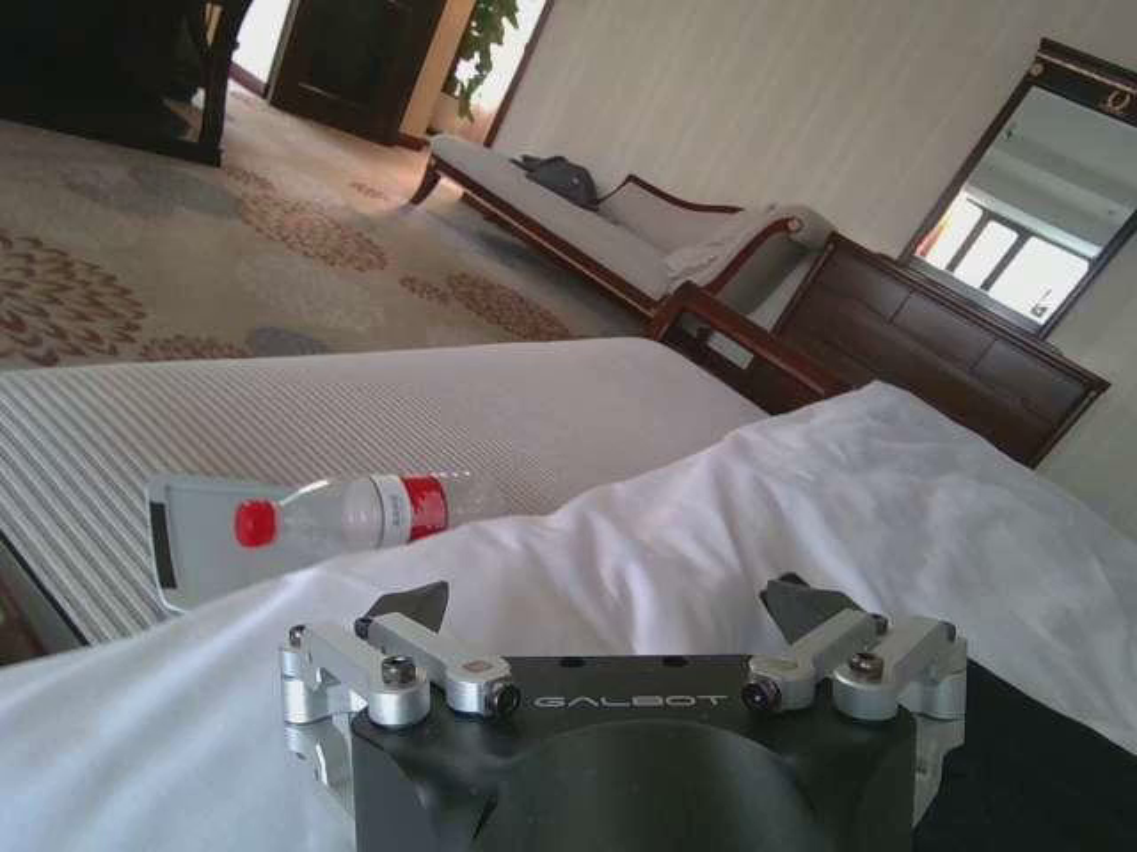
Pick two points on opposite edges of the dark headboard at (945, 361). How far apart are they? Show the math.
Actual size ≈ 110.5 cm
Edges: (803, 282), (1067, 429)
Apparent size = √((1067 - 803)² + (429 - 282)²) = 302 px
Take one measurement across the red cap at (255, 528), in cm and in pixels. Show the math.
Actual size ≈ 2.9 cm
Edges: (255, 501), (255, 545)
Apparent size = 545 - 501 = 44 px
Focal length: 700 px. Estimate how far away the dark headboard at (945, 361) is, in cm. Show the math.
Depth = focal length × actual size / apparent size = 700 × 110.5 / 302 = 256.1 cm
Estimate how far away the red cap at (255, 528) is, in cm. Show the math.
Depth = focal length × actual size / apparent size = 700 × 2.9 / 44 = 46.1 cm
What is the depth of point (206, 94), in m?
2.403
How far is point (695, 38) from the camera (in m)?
3.411
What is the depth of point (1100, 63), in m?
2.629
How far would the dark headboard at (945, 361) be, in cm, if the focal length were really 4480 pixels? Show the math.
Depth = focal length × actual size / apparent size = 4480 × 110.5 / 302 = 1639.2 cm
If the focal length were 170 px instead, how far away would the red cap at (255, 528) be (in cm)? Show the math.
Depth = focal length × actual size / apparent size = 170 × 2.9 / 44 = 11.2 cm
